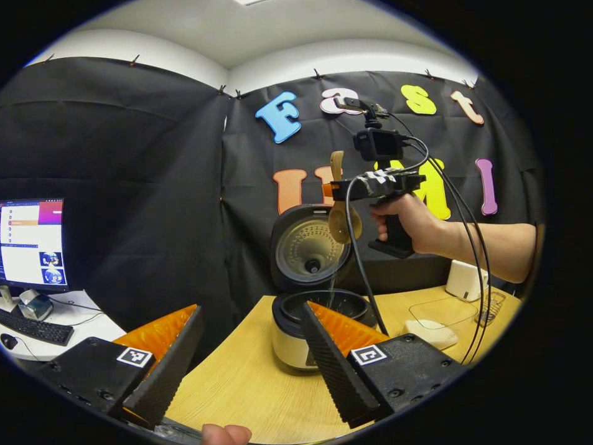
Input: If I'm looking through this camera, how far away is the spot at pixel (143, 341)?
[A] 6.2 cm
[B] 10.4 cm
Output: [A] 6.2 cm
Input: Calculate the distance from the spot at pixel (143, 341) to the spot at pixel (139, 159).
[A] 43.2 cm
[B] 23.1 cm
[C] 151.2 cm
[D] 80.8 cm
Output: [D] 80.8 cm
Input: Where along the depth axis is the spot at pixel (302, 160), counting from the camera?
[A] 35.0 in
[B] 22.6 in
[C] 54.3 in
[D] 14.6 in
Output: [A] 35.0 in
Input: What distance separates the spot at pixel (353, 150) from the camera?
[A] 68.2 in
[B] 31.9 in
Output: [B] 31.9 in
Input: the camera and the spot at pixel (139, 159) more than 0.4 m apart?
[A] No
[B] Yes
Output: [B] Yes
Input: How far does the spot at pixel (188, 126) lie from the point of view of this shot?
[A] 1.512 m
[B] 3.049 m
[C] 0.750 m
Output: [C] 0.750 m
